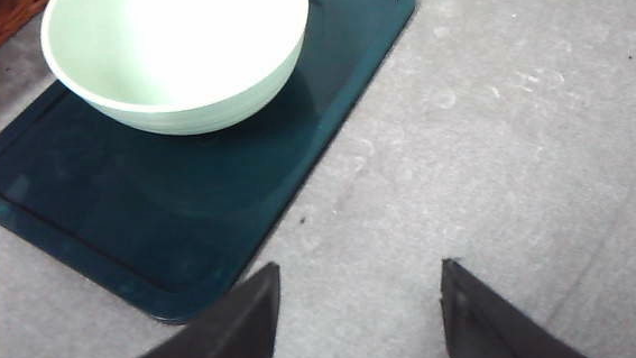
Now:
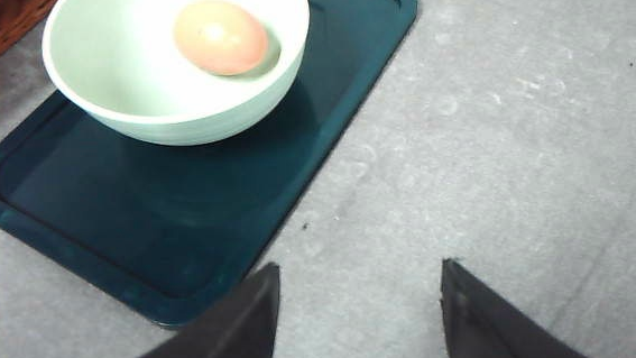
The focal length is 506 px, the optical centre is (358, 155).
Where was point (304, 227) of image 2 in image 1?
[302, 221]
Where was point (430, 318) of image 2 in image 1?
[428, 311]
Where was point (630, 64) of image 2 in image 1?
[630, 57]
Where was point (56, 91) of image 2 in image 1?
[56, 81]
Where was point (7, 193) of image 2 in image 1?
[3, 187]
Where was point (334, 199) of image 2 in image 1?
[332, 193]
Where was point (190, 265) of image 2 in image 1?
[187, 259]
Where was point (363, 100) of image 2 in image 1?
[361, 93]
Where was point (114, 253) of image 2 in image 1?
[111, 247]
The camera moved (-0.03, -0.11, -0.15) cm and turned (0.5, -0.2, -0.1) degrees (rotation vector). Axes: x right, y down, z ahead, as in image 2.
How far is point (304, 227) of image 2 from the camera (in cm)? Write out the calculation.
In image 1: (302, 221)
Lens distortion: small
Without the rotation = (302, 221) rotated by (-0.5, 0.2, 0.1) degrees = (304, 225)
Disparity in y = 225 - 227 = -2 px, too small to triangulate
Depth ≈ 27.2 cm
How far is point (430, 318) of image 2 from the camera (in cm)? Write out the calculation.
In image 1: (428, 311)
Lens distortion: small
Without the rotation = (428, 311) rotated by (-0.5, 0.2, 0.1) degrees = (430, 316)
Disparity in y = 316 - 318 = -2 px, too small to triangulate
Depth ≈ 24.8 cm
